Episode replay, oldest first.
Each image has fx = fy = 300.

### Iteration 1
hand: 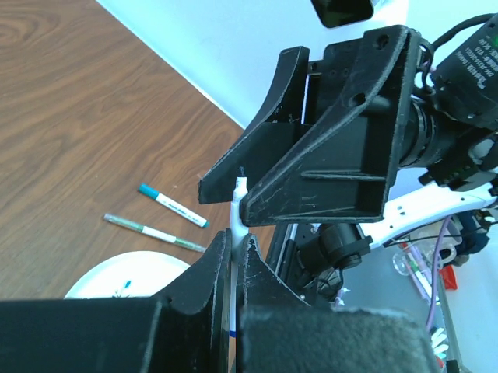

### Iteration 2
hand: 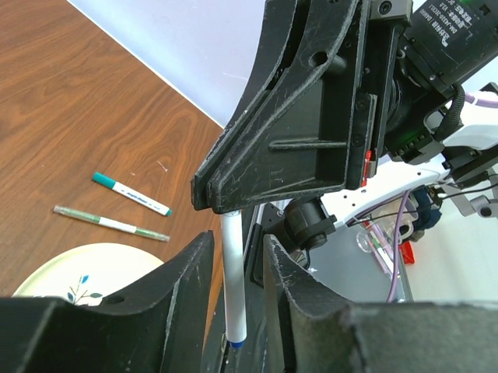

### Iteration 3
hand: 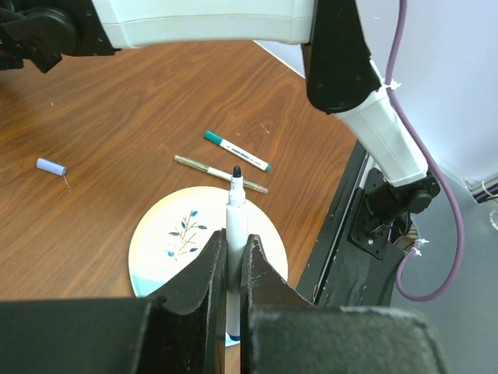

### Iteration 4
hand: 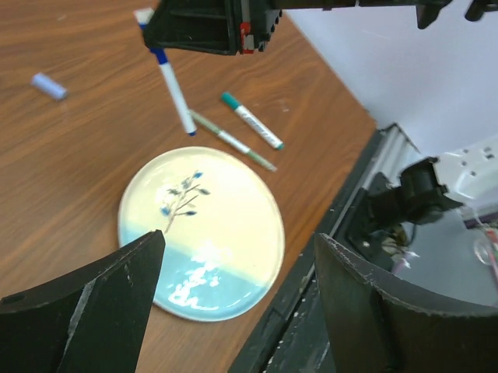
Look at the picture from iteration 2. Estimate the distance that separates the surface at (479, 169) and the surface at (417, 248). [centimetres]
270.2

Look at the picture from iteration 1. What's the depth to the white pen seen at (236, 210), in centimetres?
14.0

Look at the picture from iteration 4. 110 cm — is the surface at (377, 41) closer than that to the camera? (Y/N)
Y

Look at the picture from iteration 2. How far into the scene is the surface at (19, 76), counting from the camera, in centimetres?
43.6

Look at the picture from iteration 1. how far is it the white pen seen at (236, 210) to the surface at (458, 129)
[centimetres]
20.7

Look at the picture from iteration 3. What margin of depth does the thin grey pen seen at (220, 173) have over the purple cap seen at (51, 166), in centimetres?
9.6

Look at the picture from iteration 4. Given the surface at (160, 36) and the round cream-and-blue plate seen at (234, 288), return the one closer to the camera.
surface at (160, 36)

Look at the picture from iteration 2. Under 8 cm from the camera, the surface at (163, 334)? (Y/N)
Y

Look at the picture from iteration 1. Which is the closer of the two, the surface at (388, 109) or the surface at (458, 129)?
surface at (388, 109)

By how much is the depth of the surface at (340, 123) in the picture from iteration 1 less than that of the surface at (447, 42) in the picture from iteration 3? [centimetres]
44.6

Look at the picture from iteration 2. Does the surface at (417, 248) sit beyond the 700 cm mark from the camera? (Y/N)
N

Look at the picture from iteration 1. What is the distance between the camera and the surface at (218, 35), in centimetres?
67.7

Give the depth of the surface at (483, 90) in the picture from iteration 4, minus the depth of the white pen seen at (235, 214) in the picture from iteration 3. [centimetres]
48.0

